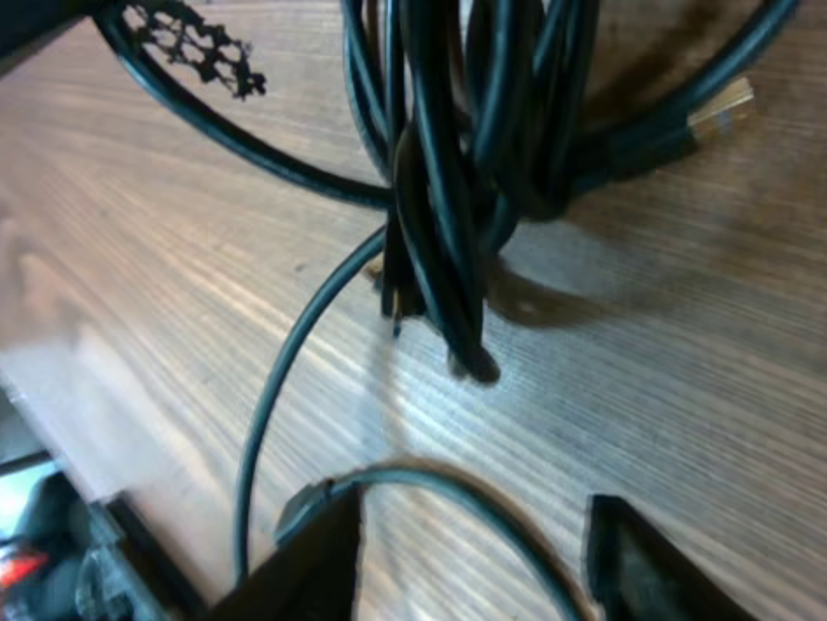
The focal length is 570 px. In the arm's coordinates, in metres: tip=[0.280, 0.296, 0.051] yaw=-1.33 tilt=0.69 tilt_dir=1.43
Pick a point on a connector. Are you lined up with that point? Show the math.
Connector: at (729, 105)
Going straight down, the gripper lands at: (631, 415)
Offset right in the image ≈ 0.019 m
Offset up in the image ≈ 0.073 m
Image right, in the arm's axes = (cos(yaw), sin(yaw)) = (cos(-1.33), sin(-1.33)) = (0.238, -0.971)
Image up, in the arm's axes = (-sin(yaw), cos(yaw)) = (0.971, 0.238)
Move = offset right × image right + offset up × image up = 0.019 × (0.238, -0.971) + 0.073 × (0.971, 0.238) = (0.075, -0.001) m
Target = tip + move = (0.280, 0.296) + (0.075, -0.001) = (0.355, 0.295) m
Length of the move = √(0.075² + (-0.001)²) = 0.075 m
Lined up (within 0.02 m)? 0.075 ≥ 0.02, so no
